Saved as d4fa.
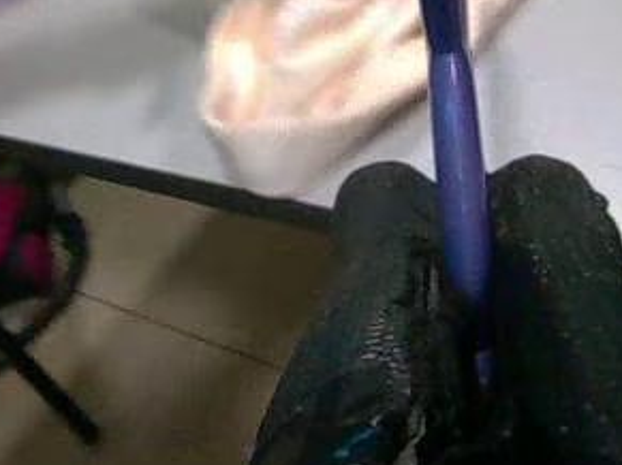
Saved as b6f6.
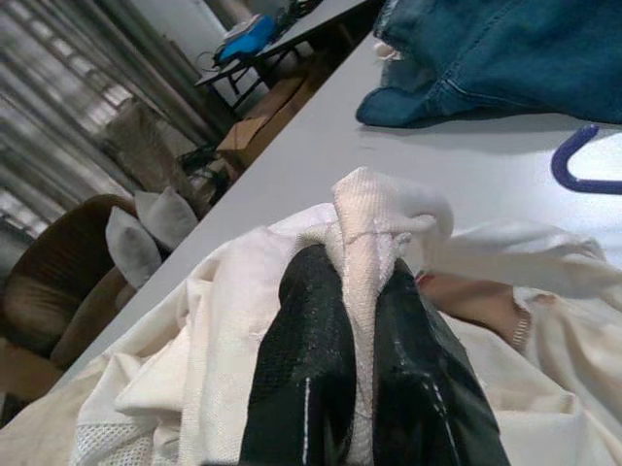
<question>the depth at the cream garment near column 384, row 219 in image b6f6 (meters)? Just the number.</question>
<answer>0.078</answer>
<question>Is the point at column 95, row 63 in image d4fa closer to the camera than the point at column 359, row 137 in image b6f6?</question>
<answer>yes</answer>
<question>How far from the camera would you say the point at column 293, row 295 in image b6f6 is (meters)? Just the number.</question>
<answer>0.070</answer>
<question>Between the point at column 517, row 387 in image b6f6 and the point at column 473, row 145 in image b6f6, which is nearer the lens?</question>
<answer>point at column 517, row 387 in image b6f6</answer>
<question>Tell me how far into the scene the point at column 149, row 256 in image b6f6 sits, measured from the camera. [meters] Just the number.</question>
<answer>1.283</answer>
